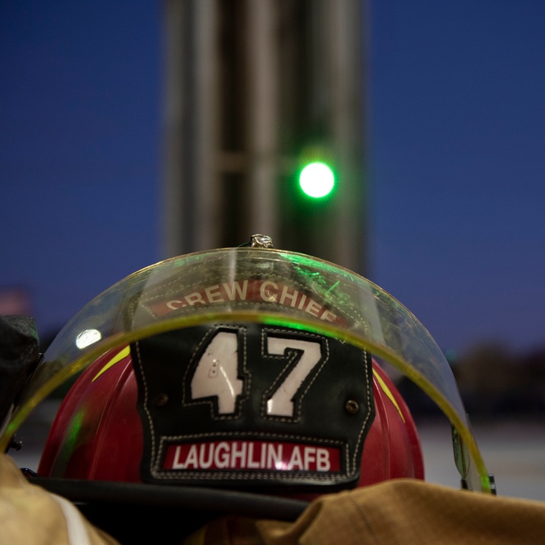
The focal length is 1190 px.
Between the red firefighter helmet located at (x=242, y=381) and the yellow reflective stripe located at (x=388, y=394), the one closer to the camera is the red firefighter helmet.
In the real scene, the helmet face shield located at (x=267, y=329) and the surface at (x=172, y=377) are separated by 61 mm, point to point.
From the viewpoint of this photo, the white number on badge located at (x=229, y=364) is 663 mm away.
The depth at the helmet face shield is 680 mm.
